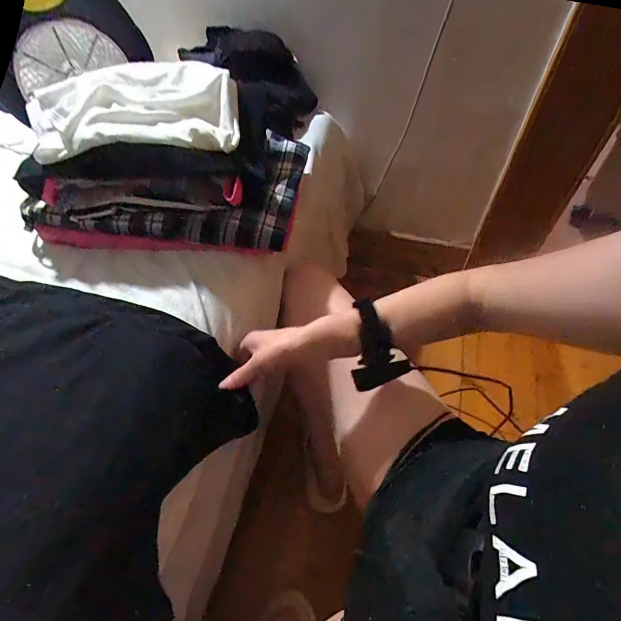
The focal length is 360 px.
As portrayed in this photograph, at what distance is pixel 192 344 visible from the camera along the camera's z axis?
0.451m

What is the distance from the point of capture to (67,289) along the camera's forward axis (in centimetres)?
46.0

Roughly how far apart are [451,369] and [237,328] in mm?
307

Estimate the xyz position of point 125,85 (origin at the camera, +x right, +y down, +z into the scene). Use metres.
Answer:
(-0.233, -0.284, 0.451)

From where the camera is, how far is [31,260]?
49.8 cm

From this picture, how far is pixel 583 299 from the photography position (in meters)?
0.334

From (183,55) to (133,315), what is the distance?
602 millimetres

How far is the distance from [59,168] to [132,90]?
136mm

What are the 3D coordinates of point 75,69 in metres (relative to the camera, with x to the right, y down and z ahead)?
(-0.394, -0.405, 0.600)

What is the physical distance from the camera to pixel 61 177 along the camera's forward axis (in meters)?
0.445

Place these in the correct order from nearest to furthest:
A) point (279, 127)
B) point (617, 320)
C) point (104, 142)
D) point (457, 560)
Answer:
point (457, 560) < point (617, 320) < point (104, 142) < point (279, 127)

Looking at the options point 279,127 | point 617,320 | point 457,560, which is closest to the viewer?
point 457,560

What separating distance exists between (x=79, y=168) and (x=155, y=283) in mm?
165

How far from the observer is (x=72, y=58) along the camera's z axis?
0.589 meters

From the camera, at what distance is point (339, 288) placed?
59.3cm

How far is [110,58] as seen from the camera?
600mm

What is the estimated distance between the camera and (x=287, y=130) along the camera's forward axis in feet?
2.450

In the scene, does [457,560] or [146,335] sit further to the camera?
[146,335]

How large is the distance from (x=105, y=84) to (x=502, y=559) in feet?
1.979

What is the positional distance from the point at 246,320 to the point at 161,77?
1.142ft

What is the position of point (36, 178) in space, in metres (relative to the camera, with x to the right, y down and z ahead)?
(-0.337, -0.162, 0.440)

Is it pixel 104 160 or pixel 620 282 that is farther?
pixel 104 160
